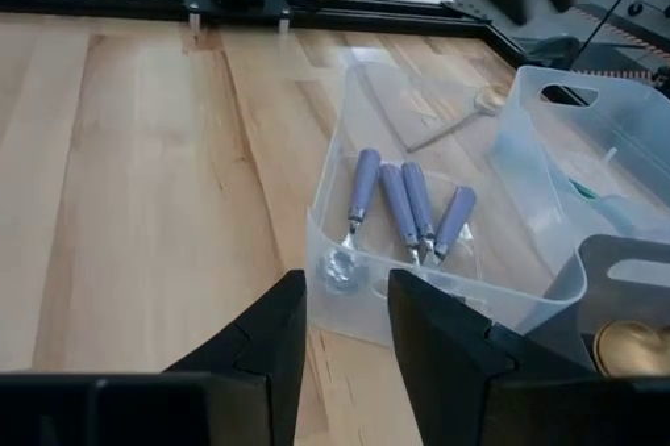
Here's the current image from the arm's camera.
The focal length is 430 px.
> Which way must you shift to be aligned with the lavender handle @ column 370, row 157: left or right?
For the lavender handle @ column 370, row 157, it's right.
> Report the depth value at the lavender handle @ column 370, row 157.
361 millimeters, roughly.
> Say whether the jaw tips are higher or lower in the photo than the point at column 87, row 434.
In the photo, the jaw tips appear higher than the point at column 87, row 434.
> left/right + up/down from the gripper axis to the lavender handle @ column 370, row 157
Move 38 millimeters right and 29 millimeters down.
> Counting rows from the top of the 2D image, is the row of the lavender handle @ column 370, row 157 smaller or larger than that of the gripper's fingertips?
The row number is smaller for the lavender handle @ column 370, row 157.
